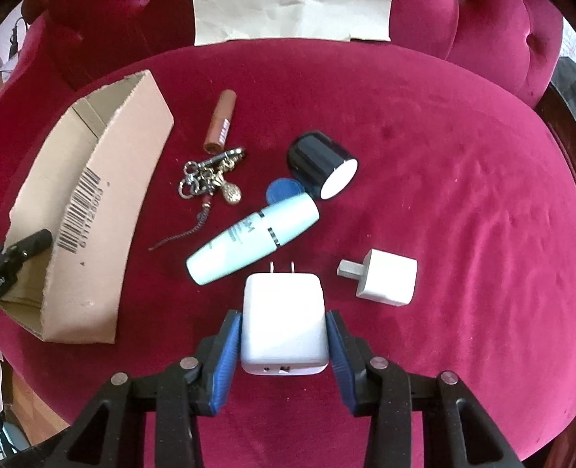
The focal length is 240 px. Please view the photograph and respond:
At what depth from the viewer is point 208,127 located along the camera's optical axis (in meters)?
0.20

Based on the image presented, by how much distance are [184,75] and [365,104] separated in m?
0.23

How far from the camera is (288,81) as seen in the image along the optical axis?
0.22 m

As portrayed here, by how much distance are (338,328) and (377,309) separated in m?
0.06

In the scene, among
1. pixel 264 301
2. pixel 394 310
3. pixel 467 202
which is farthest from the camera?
pixel 467 202

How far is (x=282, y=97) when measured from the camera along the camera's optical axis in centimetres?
21.0

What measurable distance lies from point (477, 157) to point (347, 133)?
0.457ft

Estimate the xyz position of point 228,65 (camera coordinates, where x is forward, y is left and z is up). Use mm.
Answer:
(245, 72, 214)

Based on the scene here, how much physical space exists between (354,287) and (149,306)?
5.53 inches

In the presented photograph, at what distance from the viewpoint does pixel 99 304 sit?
120 mm

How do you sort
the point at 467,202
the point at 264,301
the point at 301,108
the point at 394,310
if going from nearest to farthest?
1. the point at 264,301
2. the point at 394,310
3. the point at 467,202
4. the point at 301,108

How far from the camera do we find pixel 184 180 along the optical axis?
0.18 meters

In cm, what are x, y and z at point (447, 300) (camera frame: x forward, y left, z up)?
(13.9, -11.2, -4.4)

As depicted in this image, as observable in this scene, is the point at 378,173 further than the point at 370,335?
Yes

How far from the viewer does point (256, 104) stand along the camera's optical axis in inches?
8.22

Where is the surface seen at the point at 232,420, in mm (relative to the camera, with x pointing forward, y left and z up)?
(117, 35, -117)

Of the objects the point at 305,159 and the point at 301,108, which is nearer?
the point at 305,159

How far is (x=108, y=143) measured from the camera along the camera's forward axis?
11.9 centimetres

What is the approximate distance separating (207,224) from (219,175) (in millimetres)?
38

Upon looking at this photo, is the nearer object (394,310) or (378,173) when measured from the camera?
(394,310)

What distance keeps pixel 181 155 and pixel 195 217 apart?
0.07 m

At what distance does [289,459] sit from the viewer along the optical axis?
106 millimetres

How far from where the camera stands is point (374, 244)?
0.511 feet
